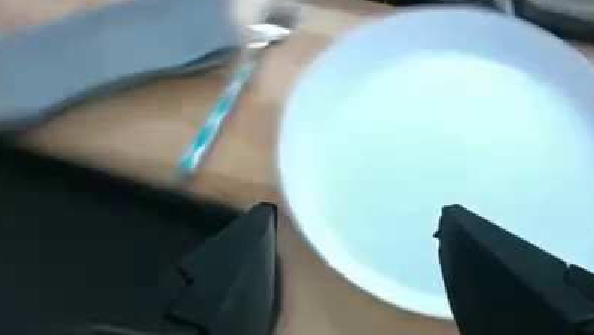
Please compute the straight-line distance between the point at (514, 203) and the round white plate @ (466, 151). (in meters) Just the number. 0.054
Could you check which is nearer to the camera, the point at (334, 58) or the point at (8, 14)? point at (334, 58)
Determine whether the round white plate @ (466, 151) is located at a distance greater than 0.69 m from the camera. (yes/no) no
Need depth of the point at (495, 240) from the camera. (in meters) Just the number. 0.083
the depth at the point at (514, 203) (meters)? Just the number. 0.353
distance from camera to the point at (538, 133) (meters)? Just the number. 0.378
